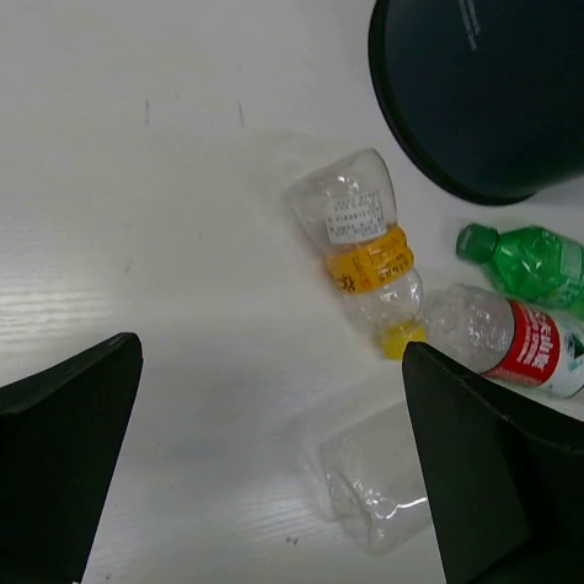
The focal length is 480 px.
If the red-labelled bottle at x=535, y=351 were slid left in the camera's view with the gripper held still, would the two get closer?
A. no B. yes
B. yes

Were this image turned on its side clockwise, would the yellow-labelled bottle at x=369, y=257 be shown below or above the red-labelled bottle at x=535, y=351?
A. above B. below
A. above

